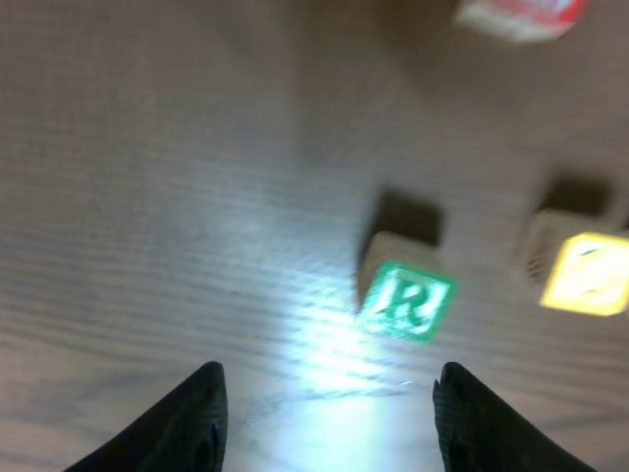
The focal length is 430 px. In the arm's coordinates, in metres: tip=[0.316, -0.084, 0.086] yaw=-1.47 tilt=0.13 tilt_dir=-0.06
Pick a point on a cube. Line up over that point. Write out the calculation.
Cube: pixel (408, 290)
Going straight down, the gripper lands at: (322, 244)
Gap right in the picture ≈ 0.032 m
Gap up in the picture ≈ -0.007 m
Picture right, in the arm's axes = (cos(yaw), sin(yaw)) = (cos(-1.47), sin(-1.47)) = (0.101, -0.995)
Picture up, in the arm's axes = (-sin(yaw), cos(yaw)) = (0.995, 0.101)
Move = gap right × picture right + gap up × picture up = 0.032 × (0.101, -0.995) + (-0.007) × (0.995, 0.101) = (-0.004, -0.033) m
New position = tip + move = (0.316, -0.084) + (-0.004, -0.033) = (0.312, -0.117) m
Length of the move = √((-0.004)² + (-0.033)²) = 0.033 m
Lined up to begin with (within 0.02 m)? 0.033 ≥ 0.02, so no
